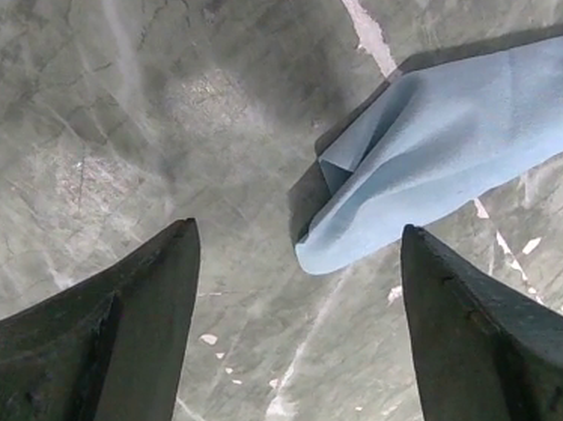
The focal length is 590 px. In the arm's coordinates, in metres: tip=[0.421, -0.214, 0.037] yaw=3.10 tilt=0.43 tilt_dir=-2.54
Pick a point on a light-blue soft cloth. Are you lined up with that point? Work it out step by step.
Light-blue soft cloth: at (461, 127)
Going straight down, the gripper lands at: (279, 178)
Offset right in the picture: about 0.052 m
Offset up in the picture: about 0.012 m
Picture right, in the arm's axes = (cos(yaw), sin(yaw)) = (cos(3.10), sin(3.10)) = (-0.999, 0.042)
Picture up, in the arm's axes = (-sin(yaw), cos(yaw)) = (-0.042, -0.999)
Move = offset right * picture right + offset up * picture up = 0.052 * (-0.999, 0.042) + 0.012 * (-0.042, -0.999) = (-0.052, -0.010) m
New position = tip + move = (0.421, -0.214) + (-0.052, -0.010) = (0.369, -0.224) m
Length of the move = sqrt((-0.052)^2 + (-0.010)^2) = 0.053 m
Lined up (within 0.02 m)? 0.053 >= 0.02, so no
